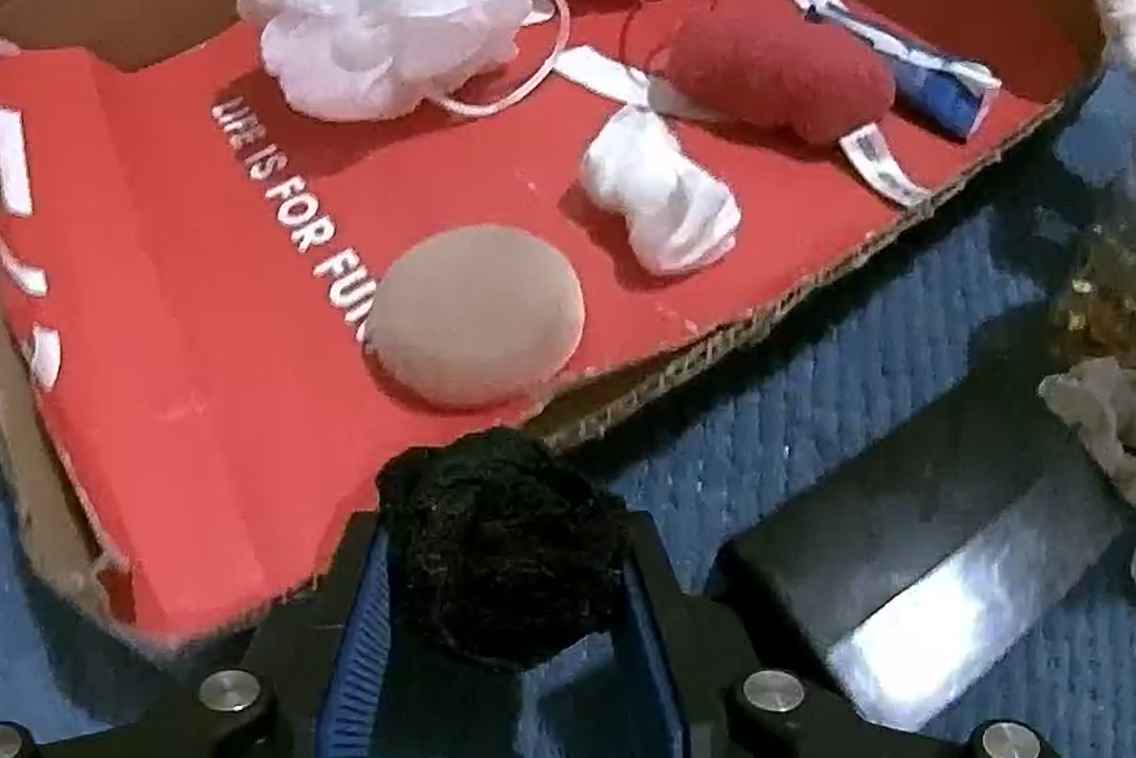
A person stands across from the camera looking straight at it. To that person, is the jar near x=1135, y=268 on the right or left side of the white tissue near x=679, y=209?
[A] left [B] right
-> A
Which side, left or right, should the arm veer to avoid clipping the jar near x=1135, y=268?
[A] right [B] left
-> B
